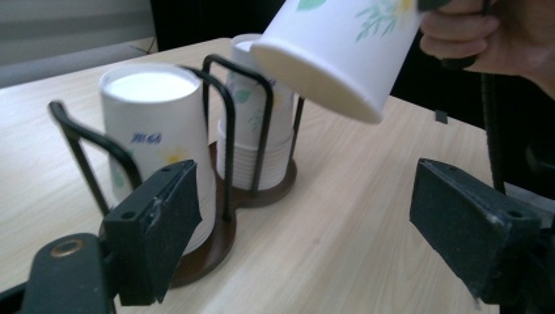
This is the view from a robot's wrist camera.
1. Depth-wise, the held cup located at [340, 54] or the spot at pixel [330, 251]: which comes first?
held cup located at [340, 54]
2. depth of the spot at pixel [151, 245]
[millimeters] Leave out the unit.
65
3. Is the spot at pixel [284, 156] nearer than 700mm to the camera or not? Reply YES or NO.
YES
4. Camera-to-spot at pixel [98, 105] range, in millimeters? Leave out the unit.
381
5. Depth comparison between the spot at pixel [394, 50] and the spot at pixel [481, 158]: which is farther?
spot at pixel [481, 158]
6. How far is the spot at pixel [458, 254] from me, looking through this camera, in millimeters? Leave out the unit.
71
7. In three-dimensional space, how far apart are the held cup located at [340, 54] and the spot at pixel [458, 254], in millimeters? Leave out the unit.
77
